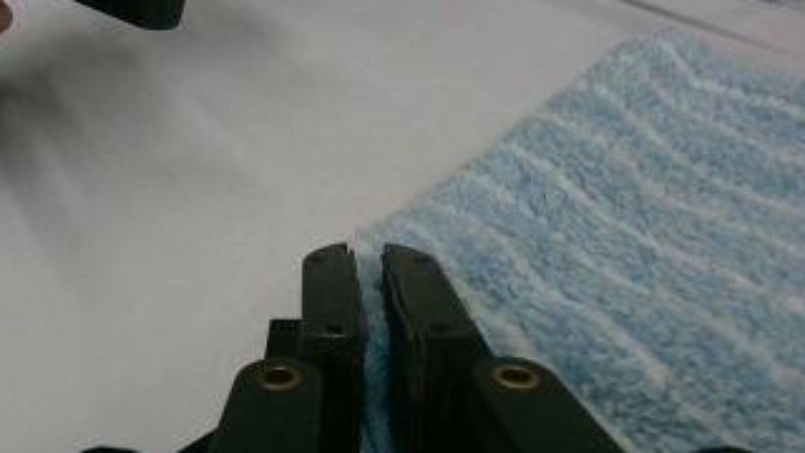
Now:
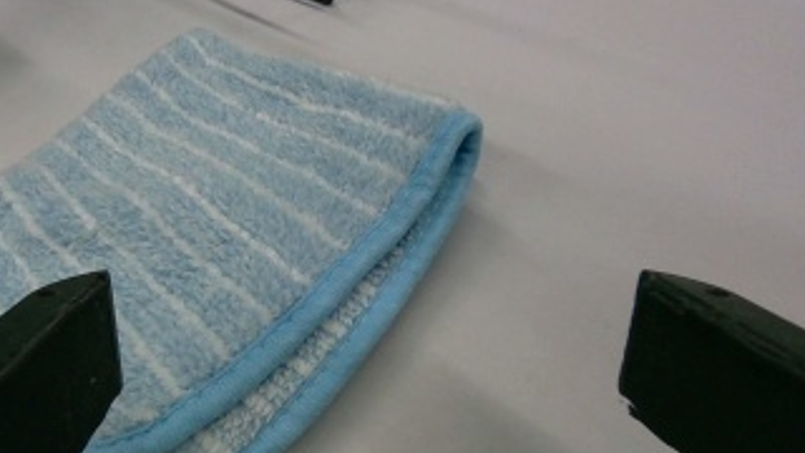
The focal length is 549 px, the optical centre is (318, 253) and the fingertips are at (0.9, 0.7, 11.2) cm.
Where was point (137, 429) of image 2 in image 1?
out of view
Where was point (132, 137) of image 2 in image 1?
[625, 199]
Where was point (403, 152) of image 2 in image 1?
out of view
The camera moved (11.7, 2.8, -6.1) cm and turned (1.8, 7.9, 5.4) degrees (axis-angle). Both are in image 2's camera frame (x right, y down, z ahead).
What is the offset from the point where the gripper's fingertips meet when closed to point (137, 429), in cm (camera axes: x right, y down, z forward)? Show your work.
Match in image 1: out of view, so can't triangulate
Depth ≈ 13.0 cm
Right of the camera = (x - centre x) × depth / focal length = (137 - 318) × 13.0 / 549 = -4.3 cm
Down from the camera = (y - centre y) × depth / focal length = (429 - 253) × 13.0 / 549 = 4.2 cm
Offset = (right, down, depth) - fingertips = (-4.3, 4.2, 13.0) - (0.9, 0.7, 11.2) = (-5.2, 3.5, 1.8) cm
Is that point where the fingertips would close? no
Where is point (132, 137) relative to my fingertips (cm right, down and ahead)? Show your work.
Match in image 1: (625, 199)
Lens distortion: small
With the camera's turn undone = (625, 199) rotated by (-1.8, -7.9, -5.4) degrees = (526, 196)
Shift in x = 526 - 132 = 394 px
Pixels from centre = 526 - 318 = 208 px
Depth = (focal length × move right - pixels from centre × move ahead) / shift = (549 × 11.7 - 208 × (-6.1)) / 394 = (6423.3 - (-1268.8)) / 394 = 7692.1 / 394 = 19.5 cm
Right of the camera = (x - centre x) × depth / focal length = (132 - 318) × 19.5 / 549 = -6.6 cm
Down from the camera = (y - centre y) × depth / focal length = (137 - 253) × 19.5 / 549 = -4.1 cm
Offset = (right, down, depth) - fingertips = (-6.6, -4.1, 19.5) - (0.9, 0.7, 11.2) = (-7.5, -4.8, 8.3) cm
Is that point where the fingertips would close? no
